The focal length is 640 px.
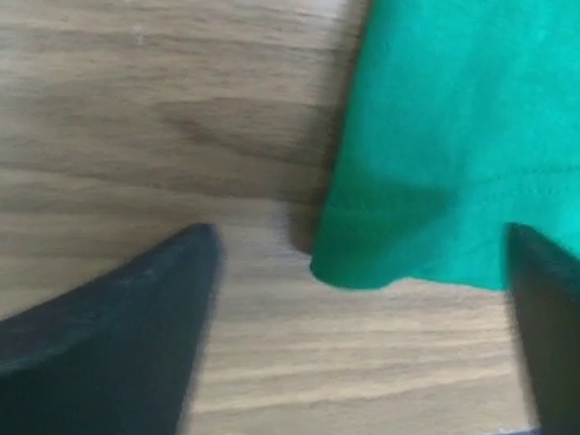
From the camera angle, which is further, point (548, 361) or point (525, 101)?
point (525, 101)

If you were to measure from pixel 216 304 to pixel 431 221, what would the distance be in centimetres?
5.9

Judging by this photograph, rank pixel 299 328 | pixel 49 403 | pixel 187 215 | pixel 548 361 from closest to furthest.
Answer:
pixel 49 403
pixel 548 361
pixel 187 215
pixel 299 328

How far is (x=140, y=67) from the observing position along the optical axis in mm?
131

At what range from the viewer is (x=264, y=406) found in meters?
0.191

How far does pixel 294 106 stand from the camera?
144 mm

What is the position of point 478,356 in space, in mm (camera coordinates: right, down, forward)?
(62, 46, 207)

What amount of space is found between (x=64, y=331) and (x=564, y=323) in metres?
0.076

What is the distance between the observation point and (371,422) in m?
0.209

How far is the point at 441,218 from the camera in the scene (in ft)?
0.535

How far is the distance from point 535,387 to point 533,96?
0.241 ft

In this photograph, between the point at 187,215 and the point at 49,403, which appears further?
the point at 187,215

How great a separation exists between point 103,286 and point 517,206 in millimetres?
111

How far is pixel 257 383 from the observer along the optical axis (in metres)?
0.186

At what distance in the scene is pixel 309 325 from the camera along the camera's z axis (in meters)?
0.180

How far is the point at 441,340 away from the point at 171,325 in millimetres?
101

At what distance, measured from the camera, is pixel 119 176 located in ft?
0.468

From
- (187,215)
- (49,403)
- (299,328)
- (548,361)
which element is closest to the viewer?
(49,403)

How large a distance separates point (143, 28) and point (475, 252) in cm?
10.5

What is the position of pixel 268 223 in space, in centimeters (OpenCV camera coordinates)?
(-0.5, 0.1, 15.9)

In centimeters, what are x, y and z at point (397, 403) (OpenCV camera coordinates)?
(3.5, 6.0, 20.8)

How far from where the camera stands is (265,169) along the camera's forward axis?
0.495ft

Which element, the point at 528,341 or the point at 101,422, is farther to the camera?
the point at 528,341
